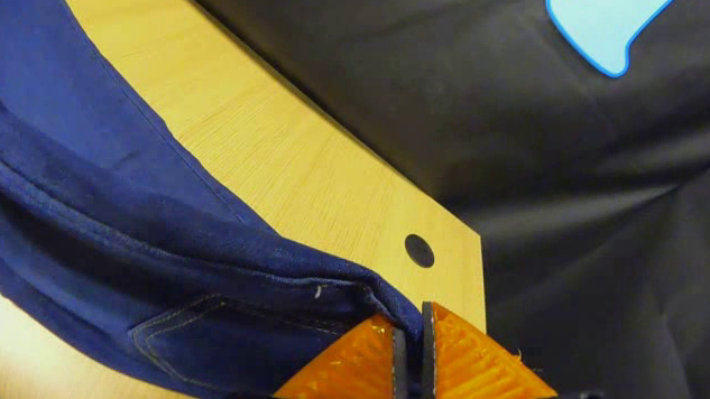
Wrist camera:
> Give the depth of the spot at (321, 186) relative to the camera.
45.1 centimeters
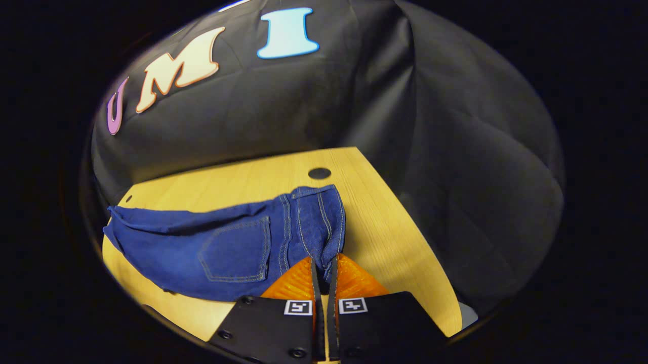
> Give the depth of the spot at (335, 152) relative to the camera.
49.3 centimeters
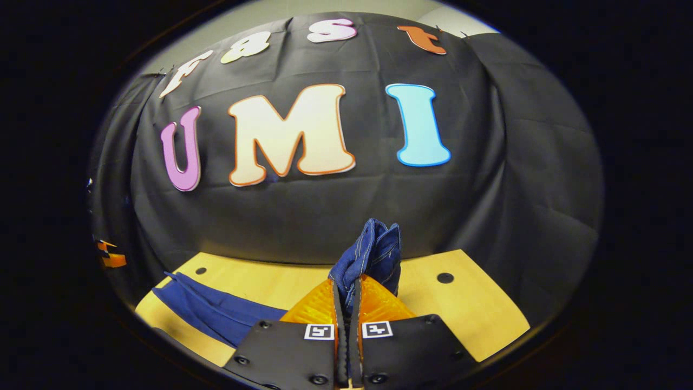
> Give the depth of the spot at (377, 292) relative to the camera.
10.3 centimeters
